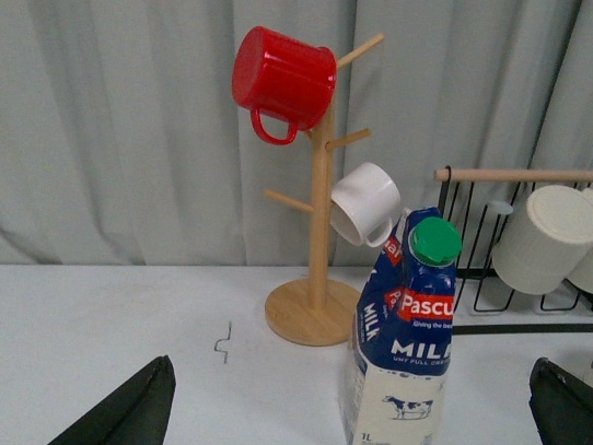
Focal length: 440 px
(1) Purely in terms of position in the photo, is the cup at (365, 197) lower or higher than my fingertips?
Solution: Higher.
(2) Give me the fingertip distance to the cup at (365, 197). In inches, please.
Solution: 14.9 inches.
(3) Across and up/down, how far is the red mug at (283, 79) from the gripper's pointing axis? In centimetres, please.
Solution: Left 2.5 centimetres and up 2.7 centimetres.
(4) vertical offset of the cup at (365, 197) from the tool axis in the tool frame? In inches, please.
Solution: Down 3.8 inches.
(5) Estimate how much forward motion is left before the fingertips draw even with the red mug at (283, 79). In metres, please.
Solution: 0.302 metres.
